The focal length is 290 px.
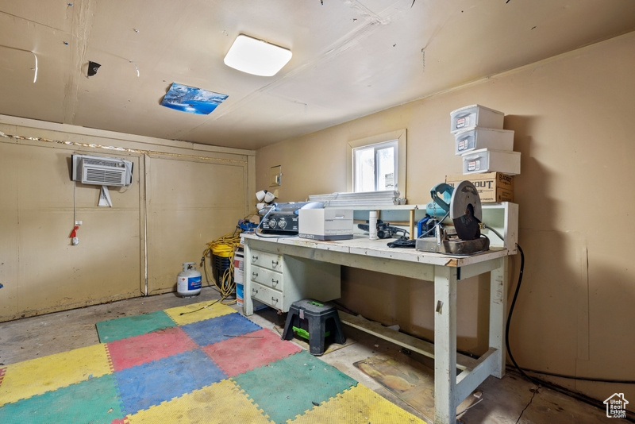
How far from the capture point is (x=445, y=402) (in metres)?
1.53

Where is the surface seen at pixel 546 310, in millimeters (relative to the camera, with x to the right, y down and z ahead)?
(1554, 670, 1967)

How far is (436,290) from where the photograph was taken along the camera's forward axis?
5.17 feet

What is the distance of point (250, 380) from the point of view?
6.62 ft

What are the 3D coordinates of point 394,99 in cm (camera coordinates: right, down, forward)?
(71, -103, 266)

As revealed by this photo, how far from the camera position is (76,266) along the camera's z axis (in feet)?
11.7

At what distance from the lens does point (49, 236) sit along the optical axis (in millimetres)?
3420

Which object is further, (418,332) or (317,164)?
(317,164)

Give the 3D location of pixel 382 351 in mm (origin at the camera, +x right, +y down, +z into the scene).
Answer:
(549, 1182, 2459)

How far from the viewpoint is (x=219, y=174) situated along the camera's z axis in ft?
15.4

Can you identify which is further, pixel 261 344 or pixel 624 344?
pixel 261 344

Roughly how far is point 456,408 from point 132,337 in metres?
2.74

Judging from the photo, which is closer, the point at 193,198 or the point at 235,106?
the point at 235,106

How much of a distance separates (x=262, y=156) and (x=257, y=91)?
235cm

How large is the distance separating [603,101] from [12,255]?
544 centimetres

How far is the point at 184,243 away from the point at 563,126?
451cm

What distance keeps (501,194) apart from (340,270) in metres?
1.71

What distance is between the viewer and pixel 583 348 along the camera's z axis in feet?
5.99

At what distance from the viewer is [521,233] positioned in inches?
81.2

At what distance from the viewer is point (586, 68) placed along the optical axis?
1.80 metres

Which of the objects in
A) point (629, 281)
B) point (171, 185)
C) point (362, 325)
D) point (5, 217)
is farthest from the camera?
point (171, 185)

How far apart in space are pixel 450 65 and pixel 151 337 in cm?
339

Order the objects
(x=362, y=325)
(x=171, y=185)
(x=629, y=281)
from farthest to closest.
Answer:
1. (x=171, y=185)
2. (x=362, y=325)
3. (x=629, y=281)
